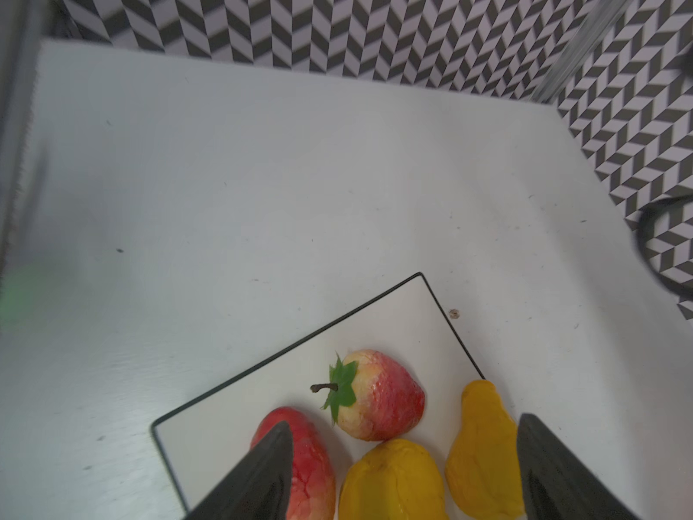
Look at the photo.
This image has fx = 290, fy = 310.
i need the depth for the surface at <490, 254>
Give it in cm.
Its depth is about 32.9 centimetres.
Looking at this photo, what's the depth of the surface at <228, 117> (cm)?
Looks like 32.5 centimetres.
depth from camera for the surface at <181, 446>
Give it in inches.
Roughly 7.9 inches.
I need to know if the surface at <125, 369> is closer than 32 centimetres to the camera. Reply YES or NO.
YES
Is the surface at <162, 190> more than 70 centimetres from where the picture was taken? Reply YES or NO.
NO
